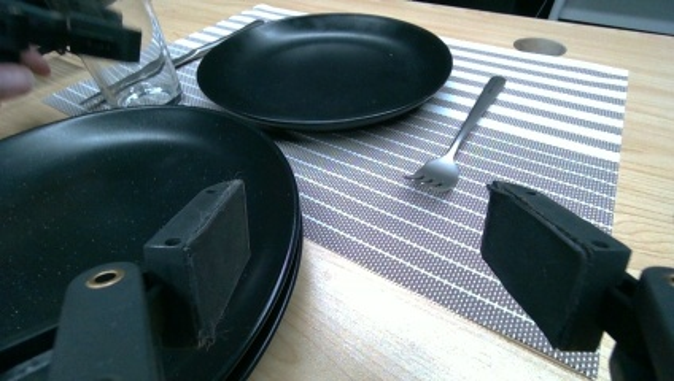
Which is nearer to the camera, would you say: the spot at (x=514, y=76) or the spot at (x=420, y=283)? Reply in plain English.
Of the spot at (x=514, y=76) and the spot at (x=420, y=283), nearest the camera position is the spot at (x=420, y=283).
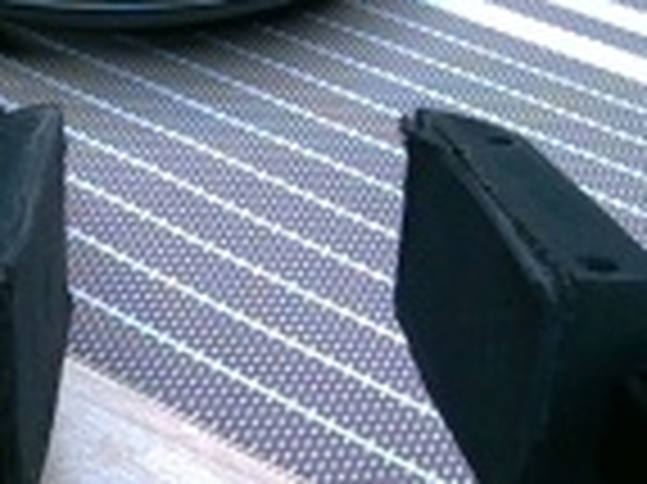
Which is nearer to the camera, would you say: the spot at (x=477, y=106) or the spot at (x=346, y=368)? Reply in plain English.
Of the spot at (x=477, y=106) and the spot at (x=346, y=368), nearest the camera position is the spot at (x=346, y=368).
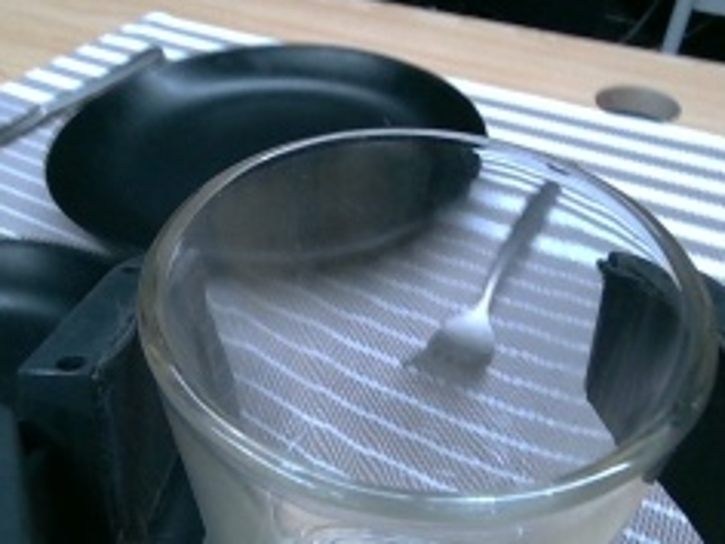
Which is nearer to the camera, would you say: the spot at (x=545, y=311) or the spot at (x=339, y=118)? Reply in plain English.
Of the spot at (x=545, y=311) and the spot at (x=339, y=118), nearest the camera position is the spot at (x=545, y=311).
